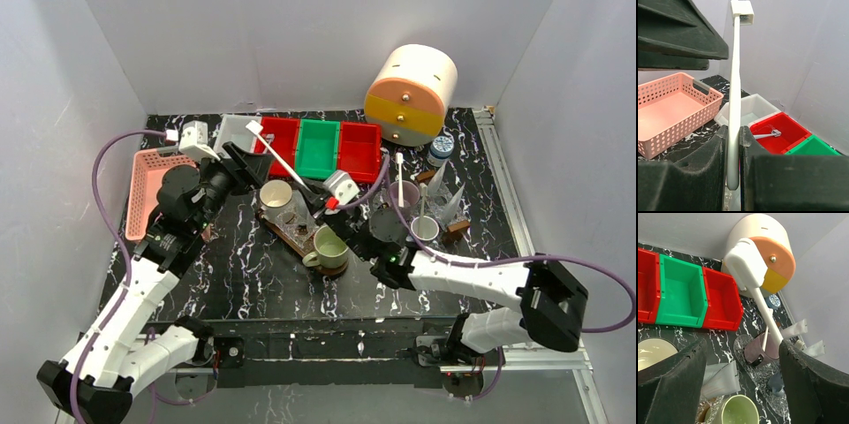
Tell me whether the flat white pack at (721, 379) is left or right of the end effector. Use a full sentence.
For alignment with the flat white pack at (721, 379), the direction of travel is left.

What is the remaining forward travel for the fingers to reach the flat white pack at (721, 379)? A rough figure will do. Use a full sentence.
In the pointing direction, the distance still to close between the jaws and the flat white pack at (721, 379) is 5 cm.

